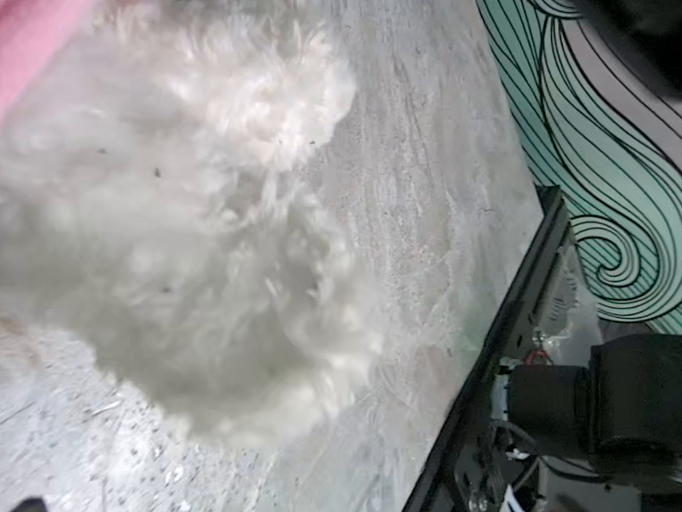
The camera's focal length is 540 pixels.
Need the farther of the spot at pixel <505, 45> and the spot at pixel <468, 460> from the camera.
The spot at pixel <505, 45>.

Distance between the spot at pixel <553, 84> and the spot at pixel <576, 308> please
Approx. 23.8 centimetres.

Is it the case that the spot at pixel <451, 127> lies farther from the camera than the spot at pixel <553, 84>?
Nope.

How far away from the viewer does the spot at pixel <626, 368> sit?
Approx. 38.5 centimetres.

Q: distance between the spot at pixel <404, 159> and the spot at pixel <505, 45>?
Approx. 31.4 centimetres.

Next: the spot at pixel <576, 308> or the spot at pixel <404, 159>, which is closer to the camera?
The spot at pixel <404, 159>.

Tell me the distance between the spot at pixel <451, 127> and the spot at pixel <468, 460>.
Approx. 24.2 centimetres.

